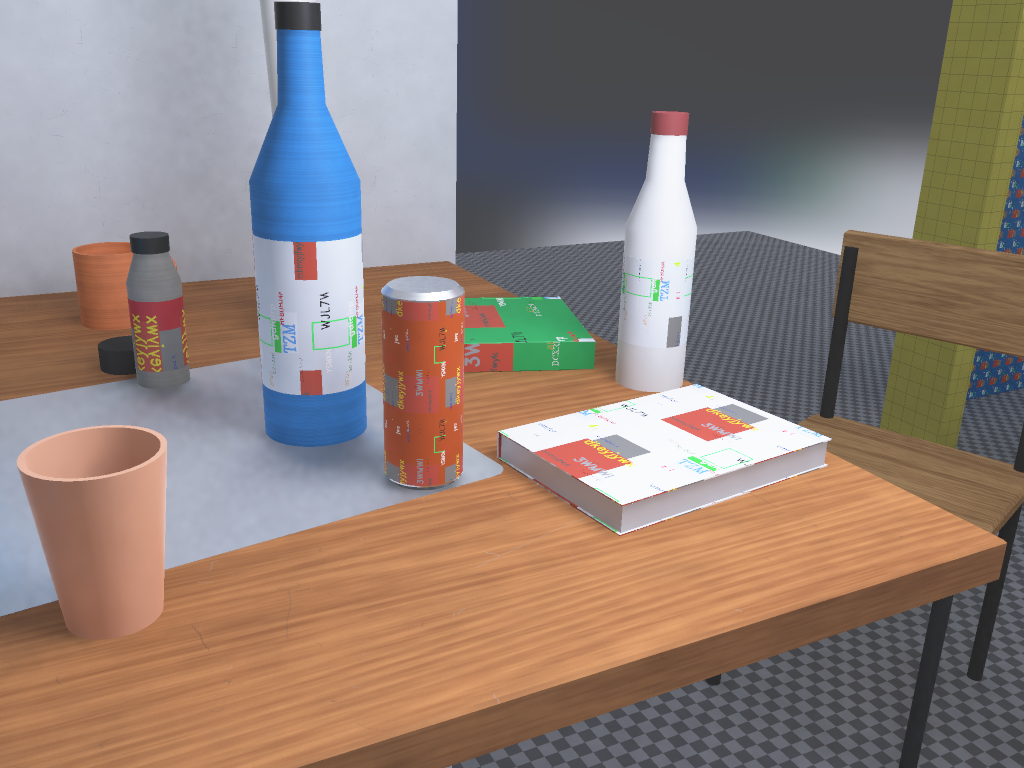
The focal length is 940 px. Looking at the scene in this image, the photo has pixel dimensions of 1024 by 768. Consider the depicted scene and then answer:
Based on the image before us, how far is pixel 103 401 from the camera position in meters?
0.76

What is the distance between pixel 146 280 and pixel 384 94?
1.699 ft

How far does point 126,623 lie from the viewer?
461 millimetres

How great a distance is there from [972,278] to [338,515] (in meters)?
1.51

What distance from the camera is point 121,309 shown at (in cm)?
94.0

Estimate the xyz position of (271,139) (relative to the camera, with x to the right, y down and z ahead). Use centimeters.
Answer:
(-16.1, -16.3, 63.0)

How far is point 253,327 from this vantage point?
0.96 m

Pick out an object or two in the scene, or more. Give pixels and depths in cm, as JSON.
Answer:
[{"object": "can", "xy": [423, 381], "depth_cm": 59.3}, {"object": "box", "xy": [524, 336], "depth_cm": 86.4}]

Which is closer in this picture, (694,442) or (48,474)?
(48,474)

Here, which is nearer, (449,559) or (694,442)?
(449,559)

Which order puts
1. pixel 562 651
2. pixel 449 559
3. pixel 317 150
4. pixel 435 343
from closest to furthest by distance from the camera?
pixel 562 651
pixel 449 559
pixel 435 343
pixel 317 150

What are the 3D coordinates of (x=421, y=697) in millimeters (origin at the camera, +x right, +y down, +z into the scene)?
(-41, 142, 426)

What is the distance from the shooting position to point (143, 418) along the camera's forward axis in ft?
2.39

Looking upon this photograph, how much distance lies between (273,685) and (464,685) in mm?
87

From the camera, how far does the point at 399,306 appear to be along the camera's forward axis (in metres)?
0.58

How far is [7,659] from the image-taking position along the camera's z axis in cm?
44.4

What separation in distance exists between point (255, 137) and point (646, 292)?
0.57 meters

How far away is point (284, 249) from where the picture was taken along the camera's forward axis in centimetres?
63.7
